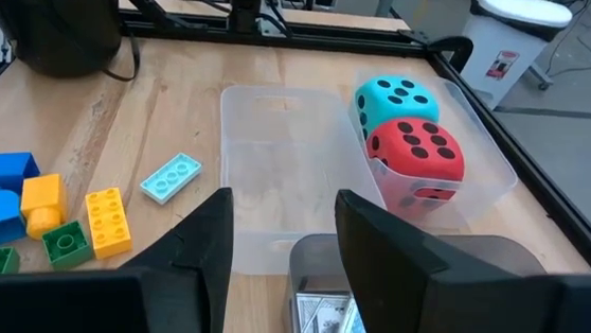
- If the picture were reflected across its vertical centre line, is the yellow brick near column 109, row 228 then to the left or right of the red die near column 413, row 145?
Options: left | right
- right
- Would shifting the red die near column 413, row 145 to the right, in the camera's view, reduce its clearance from the yellow brick near column 109, row 228?
Options: yes | no
- no
- Trimming a strip off just one side edge, which side, left or right, would you crop to cut out the teal die near column 390, row 99 but keep the green brick near column 69, row 251?
Options: left | right
- right
- Would a robot that believes the teal die near column 390, row 99 is further left than the green brick near column 69, row 251 in this view be mistaken?
Options: no | yes
- yes
